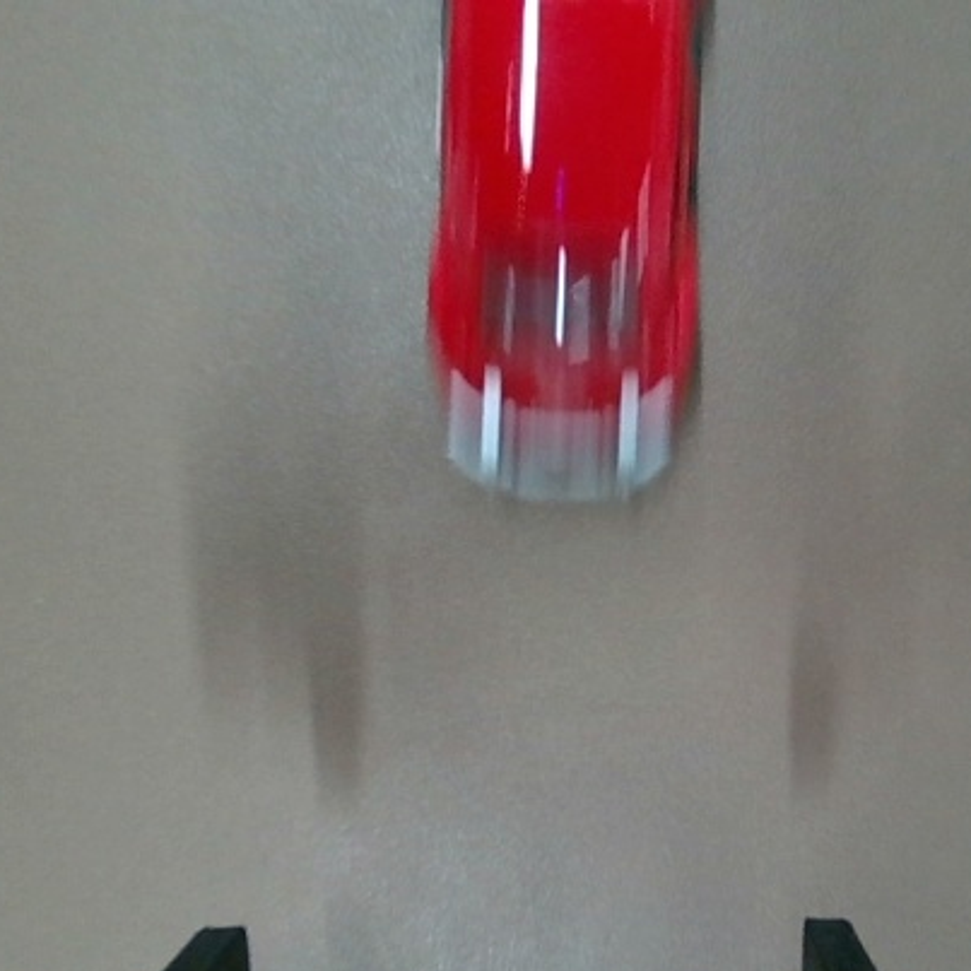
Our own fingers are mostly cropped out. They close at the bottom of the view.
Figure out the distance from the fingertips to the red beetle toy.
Estimated at 11.8 cm.
